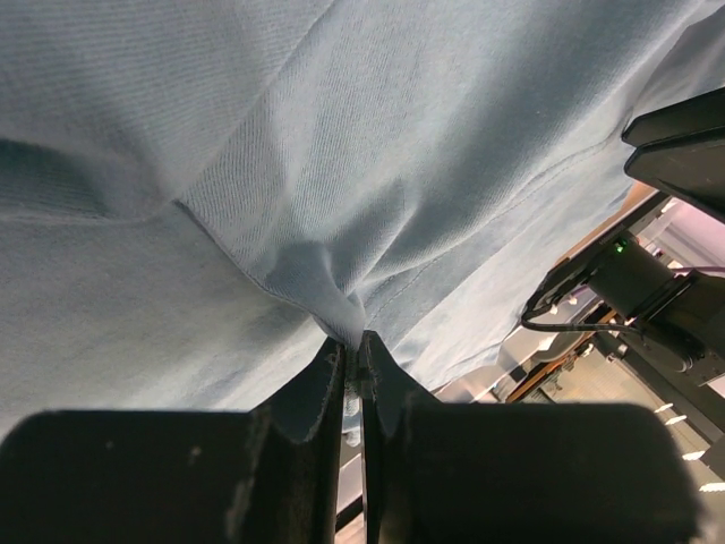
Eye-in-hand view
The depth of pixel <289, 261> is 4.8 in.
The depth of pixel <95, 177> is 2.7 in.
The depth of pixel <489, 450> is 1.3 in.
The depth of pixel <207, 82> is 2.6 in.
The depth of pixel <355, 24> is 3.2 in.
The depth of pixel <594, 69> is 5.0 in.
